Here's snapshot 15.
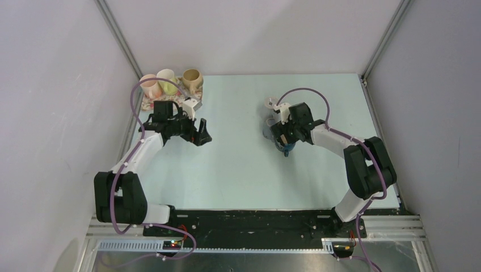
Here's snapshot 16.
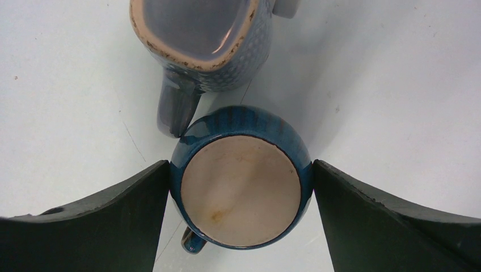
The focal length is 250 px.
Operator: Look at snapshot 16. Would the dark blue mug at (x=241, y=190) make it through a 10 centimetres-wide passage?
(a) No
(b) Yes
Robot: b
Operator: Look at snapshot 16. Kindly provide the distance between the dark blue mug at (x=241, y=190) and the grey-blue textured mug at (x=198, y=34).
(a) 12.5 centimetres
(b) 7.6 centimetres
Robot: b
